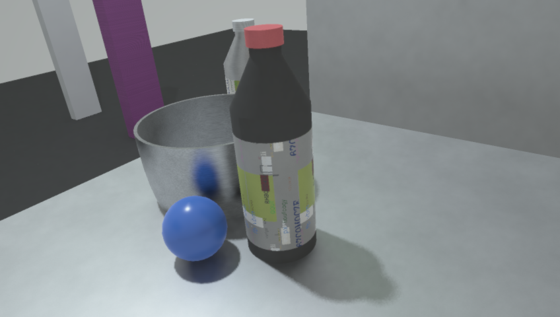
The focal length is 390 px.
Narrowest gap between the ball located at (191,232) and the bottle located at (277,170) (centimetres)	1.7
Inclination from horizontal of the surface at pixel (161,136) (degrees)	88
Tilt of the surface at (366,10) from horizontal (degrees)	90
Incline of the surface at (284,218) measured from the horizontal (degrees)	90
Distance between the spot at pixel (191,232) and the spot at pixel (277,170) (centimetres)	9.5
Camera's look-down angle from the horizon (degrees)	27
